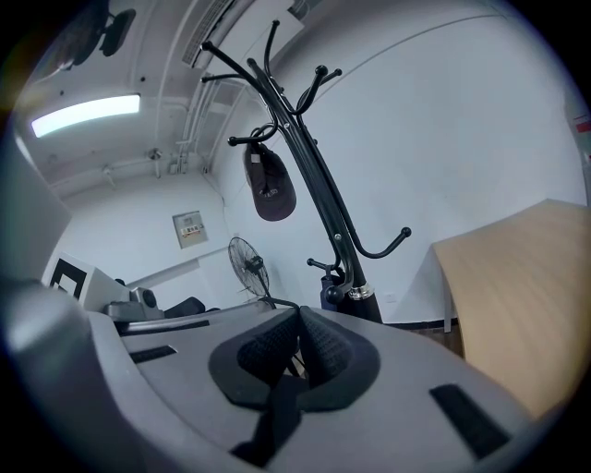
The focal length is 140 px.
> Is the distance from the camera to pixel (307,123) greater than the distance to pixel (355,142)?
Yes
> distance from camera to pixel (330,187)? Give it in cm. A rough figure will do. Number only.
25
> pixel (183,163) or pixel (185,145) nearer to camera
pixel (185,145)
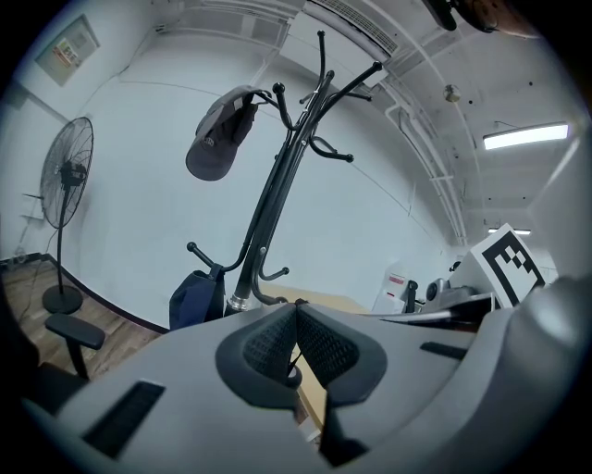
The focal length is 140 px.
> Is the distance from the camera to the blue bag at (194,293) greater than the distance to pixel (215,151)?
No
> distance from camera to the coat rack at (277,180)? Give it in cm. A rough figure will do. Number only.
27
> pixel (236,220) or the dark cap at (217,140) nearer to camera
dark cap at (217,140)
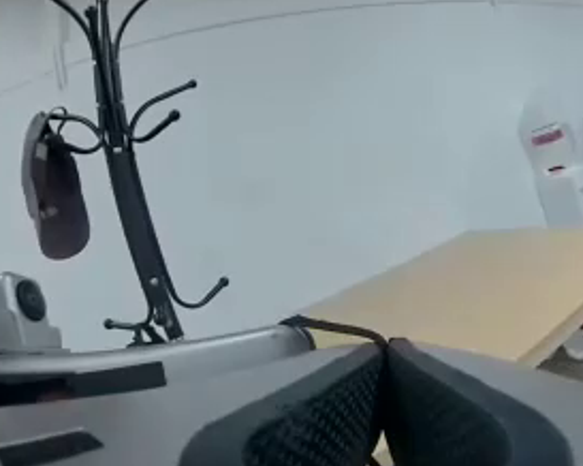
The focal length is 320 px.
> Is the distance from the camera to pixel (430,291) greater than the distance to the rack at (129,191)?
Yes
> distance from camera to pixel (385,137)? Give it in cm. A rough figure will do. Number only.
154
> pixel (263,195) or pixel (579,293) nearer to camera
pixel (579,293)
